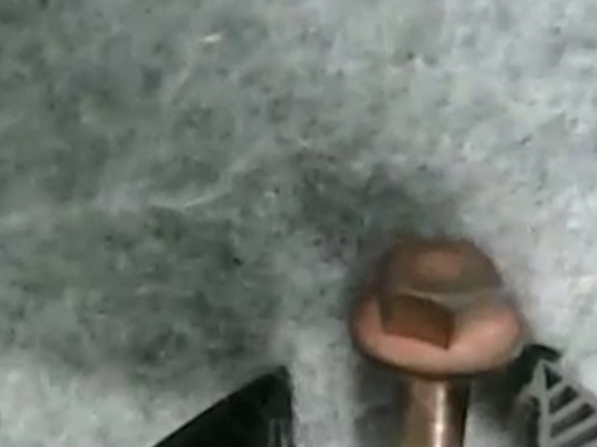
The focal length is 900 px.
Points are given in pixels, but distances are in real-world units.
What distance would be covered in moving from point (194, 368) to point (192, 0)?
0.135 ft

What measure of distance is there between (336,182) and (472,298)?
19 mm

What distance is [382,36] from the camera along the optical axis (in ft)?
0.291

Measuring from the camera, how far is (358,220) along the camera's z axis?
3.76 inches

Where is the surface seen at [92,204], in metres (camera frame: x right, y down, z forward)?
(-0.022, -0.002, 0.098)

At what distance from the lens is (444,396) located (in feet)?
0.327

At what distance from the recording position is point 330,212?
9.6cm

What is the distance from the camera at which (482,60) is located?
89 mm

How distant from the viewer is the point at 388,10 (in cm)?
8.8

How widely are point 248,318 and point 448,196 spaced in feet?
0.087

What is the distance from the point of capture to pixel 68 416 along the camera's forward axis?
0.107 m

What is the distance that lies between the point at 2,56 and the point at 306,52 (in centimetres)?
3.0

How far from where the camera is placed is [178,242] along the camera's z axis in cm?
9.9

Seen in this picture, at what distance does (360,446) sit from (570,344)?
0.090 ft

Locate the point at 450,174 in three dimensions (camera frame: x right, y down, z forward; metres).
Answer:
(0.016, -0.005, 0.093)

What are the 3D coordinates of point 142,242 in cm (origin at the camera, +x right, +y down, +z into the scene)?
(-1.7, 0.2, 9.9)

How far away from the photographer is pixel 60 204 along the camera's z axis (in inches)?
3.85

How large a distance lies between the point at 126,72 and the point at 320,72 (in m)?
0.019
